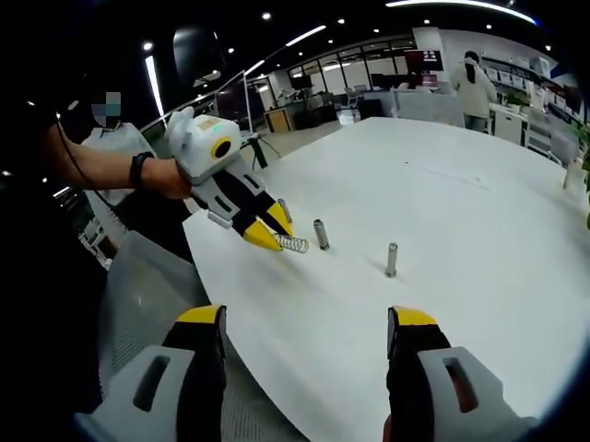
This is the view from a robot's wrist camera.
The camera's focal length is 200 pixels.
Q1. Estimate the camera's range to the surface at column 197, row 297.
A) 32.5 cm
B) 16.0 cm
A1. A)

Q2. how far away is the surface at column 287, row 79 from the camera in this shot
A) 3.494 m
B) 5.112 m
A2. B)

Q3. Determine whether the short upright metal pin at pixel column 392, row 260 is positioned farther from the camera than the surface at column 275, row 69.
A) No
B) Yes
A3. A)

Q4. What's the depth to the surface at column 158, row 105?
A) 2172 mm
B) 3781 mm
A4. B)

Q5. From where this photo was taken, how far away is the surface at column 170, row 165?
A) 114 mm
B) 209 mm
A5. B)

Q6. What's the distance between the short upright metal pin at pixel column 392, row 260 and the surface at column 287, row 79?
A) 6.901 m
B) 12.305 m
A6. A)

